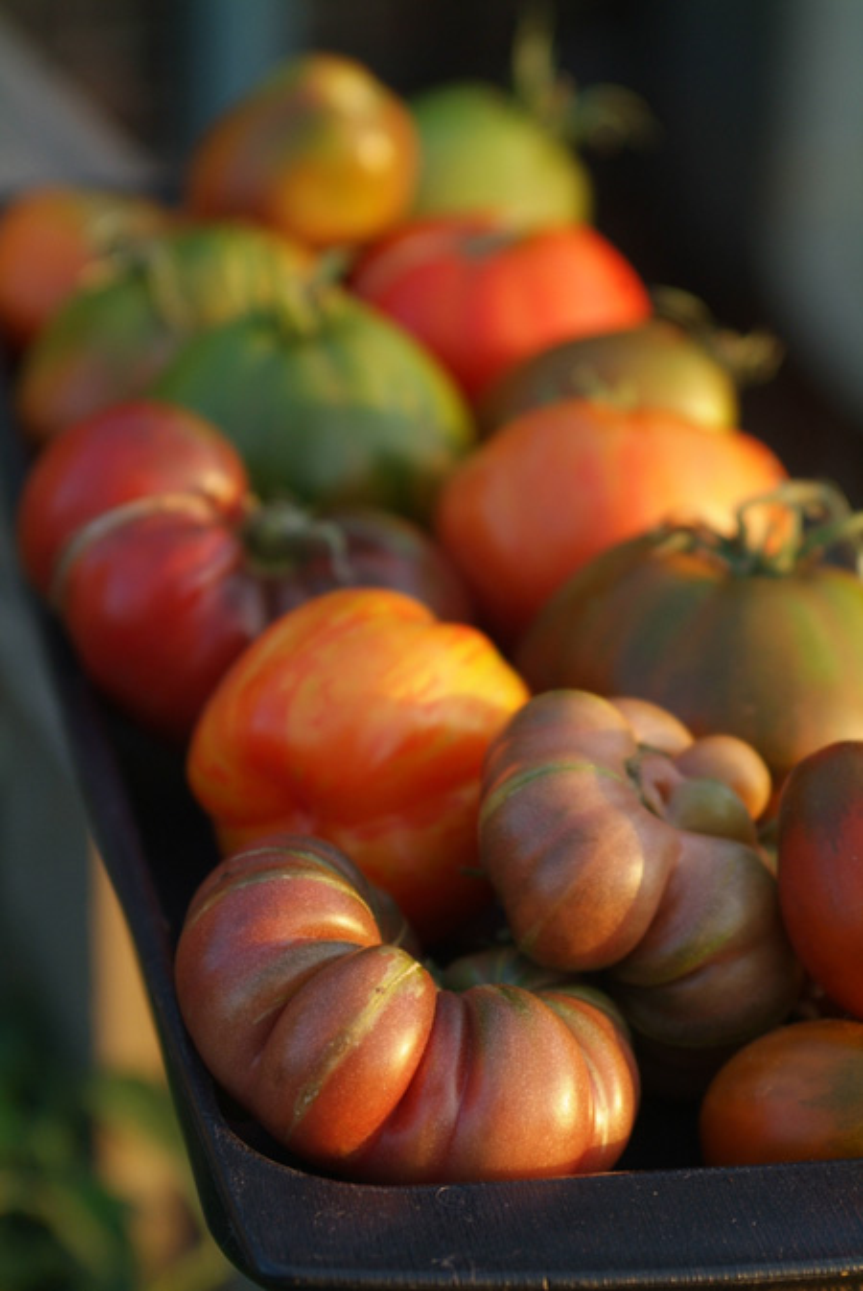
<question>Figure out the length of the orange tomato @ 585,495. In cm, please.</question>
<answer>Around 8.2 centimeters, longest side.</answer>
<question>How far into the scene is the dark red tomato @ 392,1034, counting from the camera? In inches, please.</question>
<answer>16.9 inches.</answer>
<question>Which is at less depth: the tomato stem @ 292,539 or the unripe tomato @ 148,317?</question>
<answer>The tomato stem is closer.</answer>
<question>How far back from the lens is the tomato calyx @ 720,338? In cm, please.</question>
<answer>Close to 71.0 centimeters.</answer>
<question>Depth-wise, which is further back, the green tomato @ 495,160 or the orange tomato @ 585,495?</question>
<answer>The green tomato is deeper.</answer>
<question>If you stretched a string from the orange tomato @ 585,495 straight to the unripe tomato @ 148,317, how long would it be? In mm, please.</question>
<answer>Best guess: 172 millimeters.</answer>
